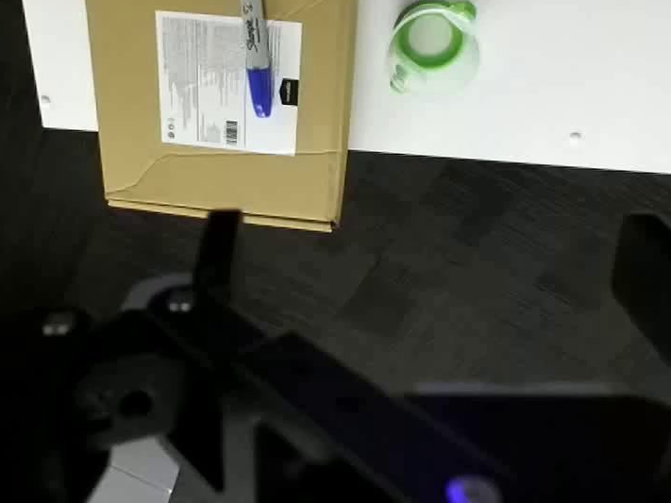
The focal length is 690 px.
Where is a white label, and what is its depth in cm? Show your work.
Position in the image: (208, 117)
Opposite edges: (220, 148), (231, 16)
Size in the image = √((231 - 220)² + (148 - 16)²) = 132 px
True size ≈ 13.5 cm
Depth = focal length · true size / size in the image = 690 · 13.5 / 132 = 70.6 cm
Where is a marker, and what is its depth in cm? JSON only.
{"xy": [258, 56], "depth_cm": 64.9}
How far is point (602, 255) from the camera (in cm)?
152.1
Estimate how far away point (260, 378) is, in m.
0.089
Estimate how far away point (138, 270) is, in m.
1.680
